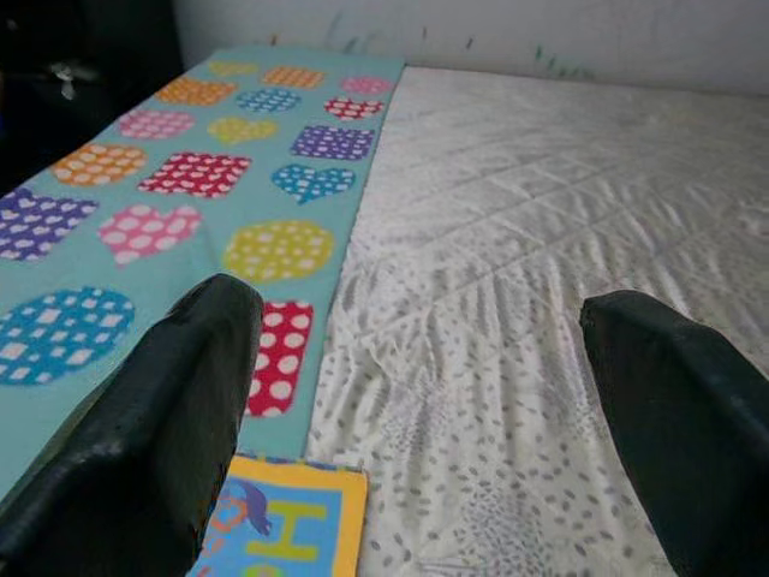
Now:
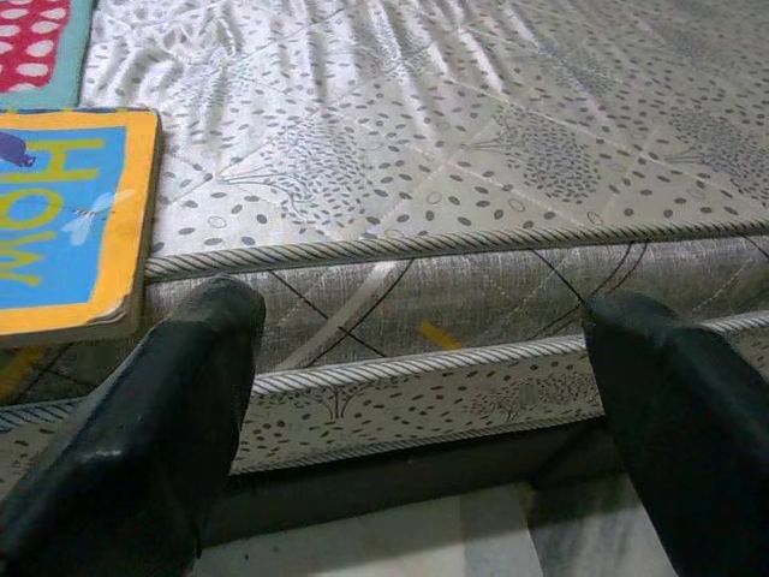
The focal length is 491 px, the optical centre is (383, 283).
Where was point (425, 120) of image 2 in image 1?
[613, 510]
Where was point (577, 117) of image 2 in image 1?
out of view
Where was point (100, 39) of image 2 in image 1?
[330, 349]
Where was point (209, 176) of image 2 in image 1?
[408, 554]
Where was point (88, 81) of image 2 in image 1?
[317, 403]
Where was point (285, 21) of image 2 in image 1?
[480, 340]
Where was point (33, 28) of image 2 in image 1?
[285, 339]
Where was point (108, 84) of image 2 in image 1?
[332, 412]
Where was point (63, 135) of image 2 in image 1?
[298, 493]
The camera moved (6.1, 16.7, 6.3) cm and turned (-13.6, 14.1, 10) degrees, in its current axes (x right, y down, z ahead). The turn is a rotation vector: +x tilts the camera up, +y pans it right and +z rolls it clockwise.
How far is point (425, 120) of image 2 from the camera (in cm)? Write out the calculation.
In image 1: (613, 510)
Lens distortion: small
Corrected for the turn = (613, 510) rotated by (13.6, -14.1, -10) degrees = (490, 342)
Disparity in y = 342 − 120 = 222 px
Pixels from centre = 342 − 283 = 59 px
Depth = (focal length × move down − pixels from centre × move ahead) / disparity = (491 × 16.7 − 59 × 6.3) / 222 = (8199.7 − 371.7) / 222 = 7828 / 222 = 35.3 cm
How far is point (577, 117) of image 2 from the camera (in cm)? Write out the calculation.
In image 1: out of view, so can't triangulate
Depth ≈ 37.6 cm
